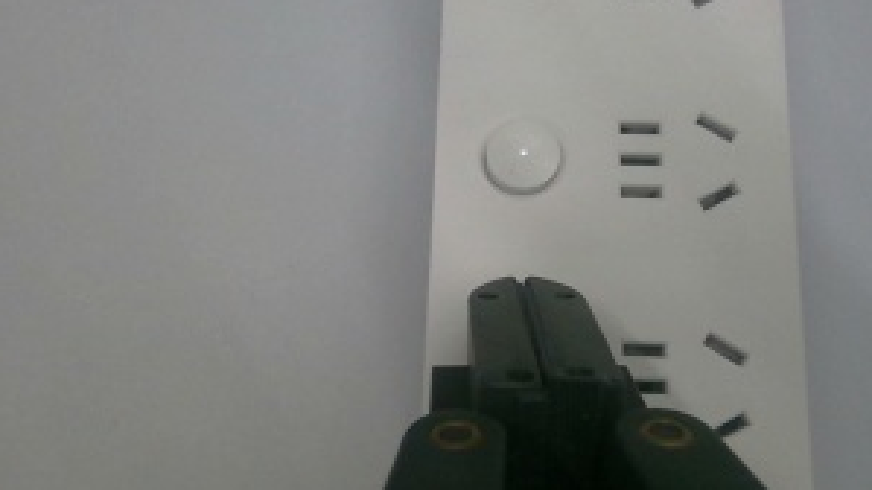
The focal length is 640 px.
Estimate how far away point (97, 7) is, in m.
0.165
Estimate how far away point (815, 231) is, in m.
0.145
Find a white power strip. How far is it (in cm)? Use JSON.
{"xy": [613, 153], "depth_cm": 11.8}
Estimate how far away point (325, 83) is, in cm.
15.8
